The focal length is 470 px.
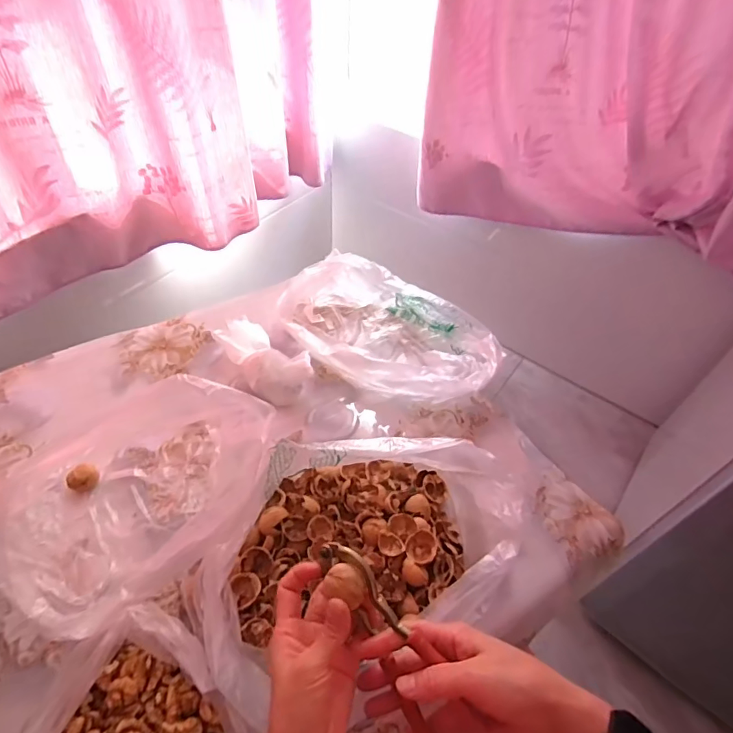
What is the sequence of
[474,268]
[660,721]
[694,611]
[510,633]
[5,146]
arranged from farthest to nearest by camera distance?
1. [474,268]
2. [694,611]
3. [660,721]
4. [5,146]
5. [510,633]

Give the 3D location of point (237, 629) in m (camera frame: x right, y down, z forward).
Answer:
(-0.116, 0.236, 0.422)

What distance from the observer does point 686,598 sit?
105.1 centimetres

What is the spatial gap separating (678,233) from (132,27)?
1.106 m

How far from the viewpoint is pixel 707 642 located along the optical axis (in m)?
1.031

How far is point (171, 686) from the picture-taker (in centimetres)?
39.5

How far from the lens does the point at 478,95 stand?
1.091 metres

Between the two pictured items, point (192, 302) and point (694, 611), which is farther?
point (192, 302)

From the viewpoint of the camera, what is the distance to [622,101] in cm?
96.7

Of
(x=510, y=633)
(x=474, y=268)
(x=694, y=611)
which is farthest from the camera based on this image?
(x=474, y=268)

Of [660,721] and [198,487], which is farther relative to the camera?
[660,721]

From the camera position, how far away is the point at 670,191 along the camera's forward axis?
1.023 metres

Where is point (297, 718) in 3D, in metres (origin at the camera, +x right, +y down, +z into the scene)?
(-0.047, 0.242, 0.323)

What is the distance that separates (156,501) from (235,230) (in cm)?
76.0

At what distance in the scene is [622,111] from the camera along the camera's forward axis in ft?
3.190

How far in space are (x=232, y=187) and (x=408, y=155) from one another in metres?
0.570

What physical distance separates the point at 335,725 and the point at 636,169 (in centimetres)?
112.7

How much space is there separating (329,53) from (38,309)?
41.51 inches

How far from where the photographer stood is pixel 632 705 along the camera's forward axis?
88.5cm

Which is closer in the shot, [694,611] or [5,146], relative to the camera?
[5,146]

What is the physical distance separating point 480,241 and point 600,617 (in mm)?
1073

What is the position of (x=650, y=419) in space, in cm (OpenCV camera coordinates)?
(76.9, 14.2, 127.4)

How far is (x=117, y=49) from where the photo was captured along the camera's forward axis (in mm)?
828
